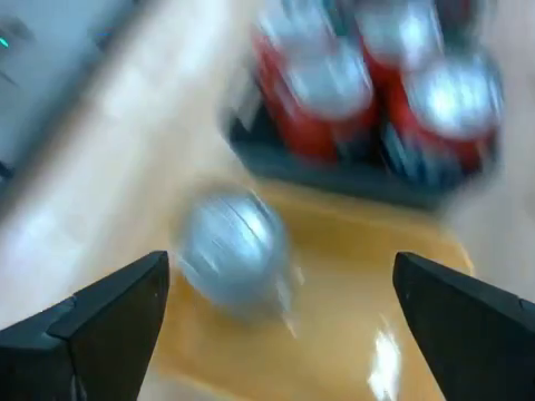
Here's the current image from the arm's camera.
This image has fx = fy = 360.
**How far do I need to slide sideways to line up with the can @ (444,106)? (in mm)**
109 mm right, approximately.

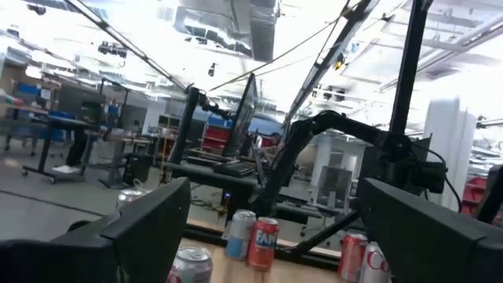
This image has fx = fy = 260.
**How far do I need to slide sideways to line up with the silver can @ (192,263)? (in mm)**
95 mm left, approximately.

